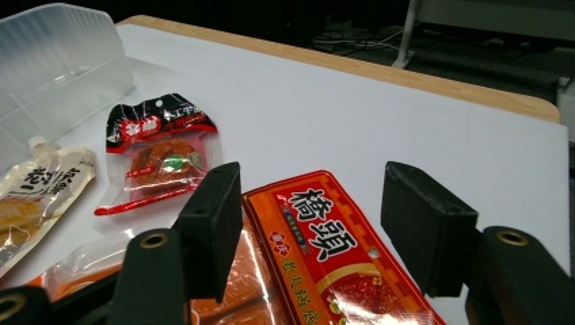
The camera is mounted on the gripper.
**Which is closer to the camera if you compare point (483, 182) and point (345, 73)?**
point (483, 182)

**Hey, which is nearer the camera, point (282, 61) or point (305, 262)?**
point (305, 262)

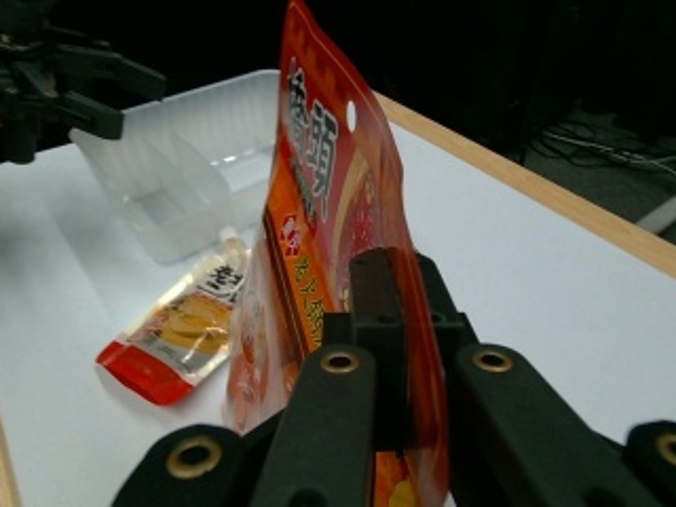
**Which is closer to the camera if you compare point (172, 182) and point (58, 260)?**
point (58, 260)

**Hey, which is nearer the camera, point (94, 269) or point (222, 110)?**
point (94, 269)

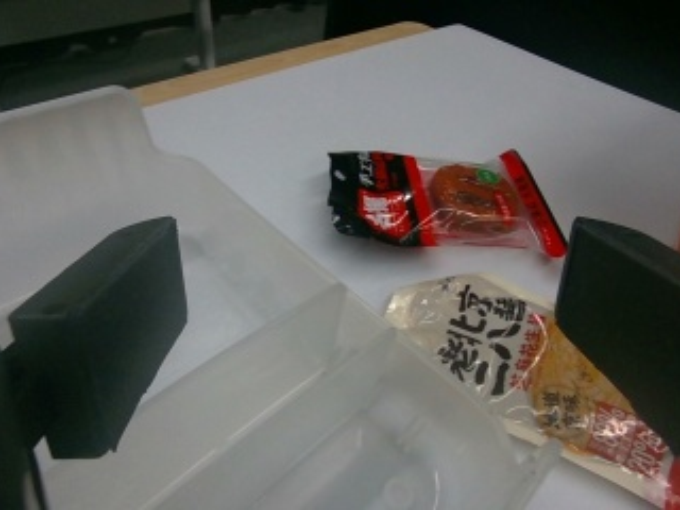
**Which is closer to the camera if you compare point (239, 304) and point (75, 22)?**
point (239, 304)

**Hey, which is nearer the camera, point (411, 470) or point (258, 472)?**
point (258, 472)

